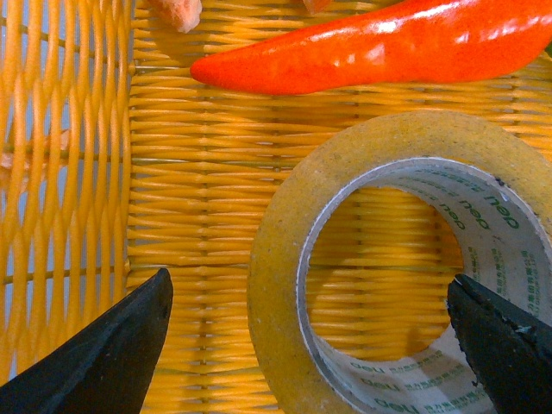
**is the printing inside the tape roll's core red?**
No, it's green.

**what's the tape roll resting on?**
The tape roll is on the yellow-orange woven wicker surface.

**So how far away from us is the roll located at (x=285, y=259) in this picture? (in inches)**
3.9 inches

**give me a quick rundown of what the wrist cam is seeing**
A roll of tape sits on a yellow-orange woven surface, with a shiny red pepper-like item above it and bits of other orange-red items at the top edge. Two dark gripper fingers reach in from the bottom, one on each side of the roll's near rim.

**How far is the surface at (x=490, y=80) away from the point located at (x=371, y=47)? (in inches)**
2.6 inches

